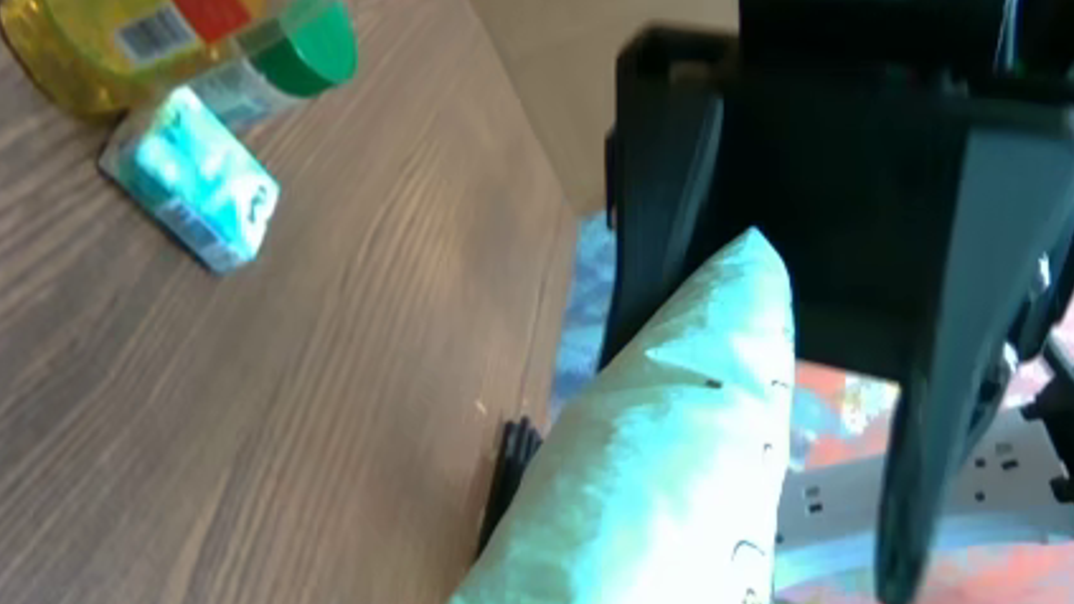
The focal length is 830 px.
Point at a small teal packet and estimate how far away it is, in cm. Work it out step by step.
Pixel: (176, 158)
Endpoints: (131, 114), (260, 244)
Apparent size = √((260 − 131)² + (244 − 114)²) = 183 px
Actual size ≈ 7.8 cm
Depth = focal length × actual size / apparent size = 830 × 7.8 / 183 = 35.4 cm
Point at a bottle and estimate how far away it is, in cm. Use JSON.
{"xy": [130, 11], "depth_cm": 31.2}
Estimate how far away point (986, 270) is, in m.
0.128
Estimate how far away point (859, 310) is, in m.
0.177
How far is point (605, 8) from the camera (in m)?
0.853
